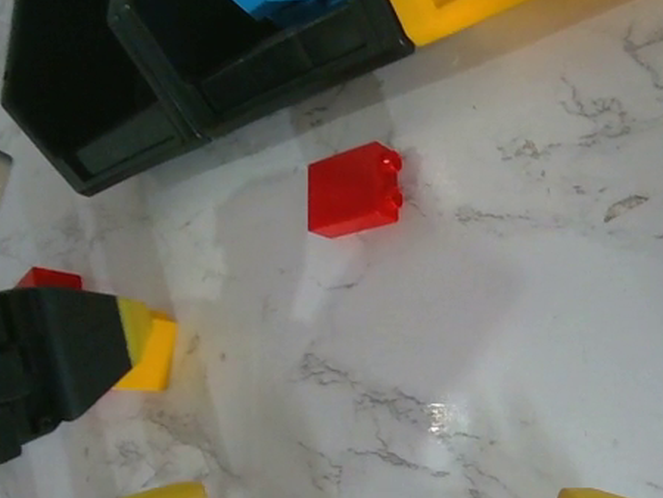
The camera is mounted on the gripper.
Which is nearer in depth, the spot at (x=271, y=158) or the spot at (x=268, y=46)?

spot at (x=268, y=46)

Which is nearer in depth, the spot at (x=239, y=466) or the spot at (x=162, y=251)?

spot at (x=239, y=466)

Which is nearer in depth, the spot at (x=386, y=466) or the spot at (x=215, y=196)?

spot at (x=386, y=466)

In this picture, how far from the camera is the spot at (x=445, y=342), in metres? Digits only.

0.217

